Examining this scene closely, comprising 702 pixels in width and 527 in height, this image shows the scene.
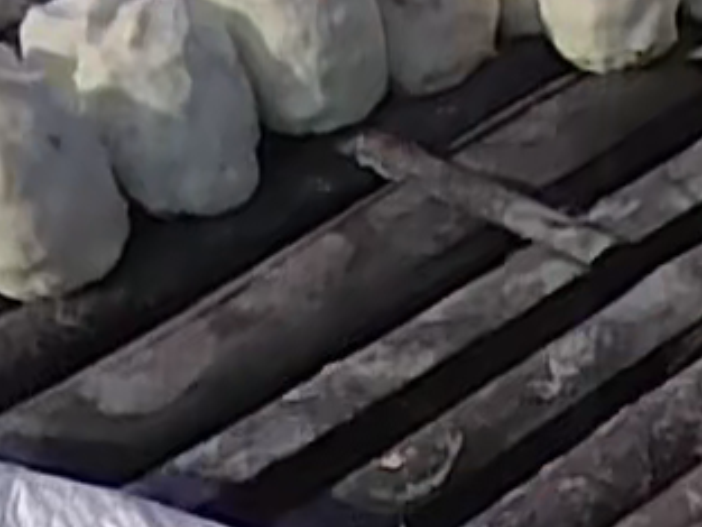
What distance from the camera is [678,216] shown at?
739 millimetres

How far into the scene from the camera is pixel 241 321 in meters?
0.742

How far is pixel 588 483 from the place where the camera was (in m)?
0.634

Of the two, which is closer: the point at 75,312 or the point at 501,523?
the point at 501,523

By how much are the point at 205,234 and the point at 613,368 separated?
0.224 metres

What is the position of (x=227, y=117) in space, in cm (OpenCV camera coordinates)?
(-5.9, -7.1, 79.4)

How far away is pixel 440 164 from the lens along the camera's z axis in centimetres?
77.9

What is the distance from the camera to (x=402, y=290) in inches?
30.20

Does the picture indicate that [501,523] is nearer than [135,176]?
Yes

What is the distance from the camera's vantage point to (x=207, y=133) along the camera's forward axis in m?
0.789

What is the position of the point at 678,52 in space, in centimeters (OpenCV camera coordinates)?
(16.9, -10.9, 82.2)

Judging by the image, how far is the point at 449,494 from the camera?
647 mm

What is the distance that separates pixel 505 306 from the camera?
706 mm

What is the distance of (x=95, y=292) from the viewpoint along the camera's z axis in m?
0.776

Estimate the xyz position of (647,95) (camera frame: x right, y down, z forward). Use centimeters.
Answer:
(15.2, -8.6, 82.0)

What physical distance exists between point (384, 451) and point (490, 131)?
0.210m

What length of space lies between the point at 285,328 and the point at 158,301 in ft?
0.249

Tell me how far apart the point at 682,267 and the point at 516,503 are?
0.146 meters

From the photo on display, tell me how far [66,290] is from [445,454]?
8.46 inches

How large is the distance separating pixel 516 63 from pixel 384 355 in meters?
0.235
